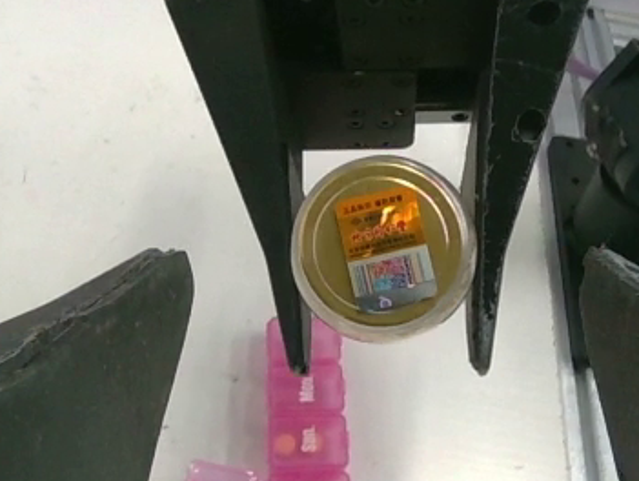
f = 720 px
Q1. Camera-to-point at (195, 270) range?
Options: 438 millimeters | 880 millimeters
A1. 438 millimeters

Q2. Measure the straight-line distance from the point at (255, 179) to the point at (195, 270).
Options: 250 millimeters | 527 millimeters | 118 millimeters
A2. 250 millimeters

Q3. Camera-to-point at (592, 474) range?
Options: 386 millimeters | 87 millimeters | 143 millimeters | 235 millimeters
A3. 386 millimeters

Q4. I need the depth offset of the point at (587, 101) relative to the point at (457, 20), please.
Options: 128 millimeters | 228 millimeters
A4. 228 millimeters

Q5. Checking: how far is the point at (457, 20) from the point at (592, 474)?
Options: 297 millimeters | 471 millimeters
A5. 297 millimeters

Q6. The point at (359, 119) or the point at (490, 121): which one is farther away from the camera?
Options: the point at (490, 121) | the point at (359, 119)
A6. the point at (359, 119)

